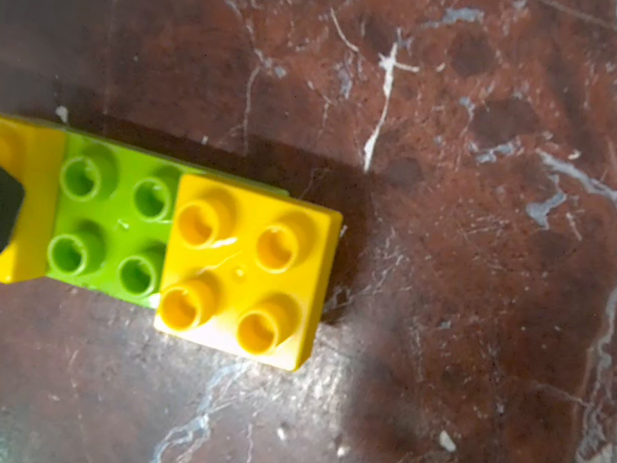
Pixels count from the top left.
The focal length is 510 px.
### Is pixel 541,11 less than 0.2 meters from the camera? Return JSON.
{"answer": true}

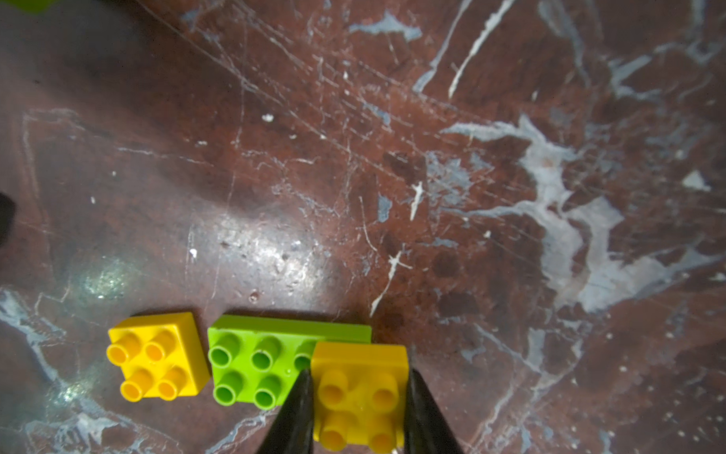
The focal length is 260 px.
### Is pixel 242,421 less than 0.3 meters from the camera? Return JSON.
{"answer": true}

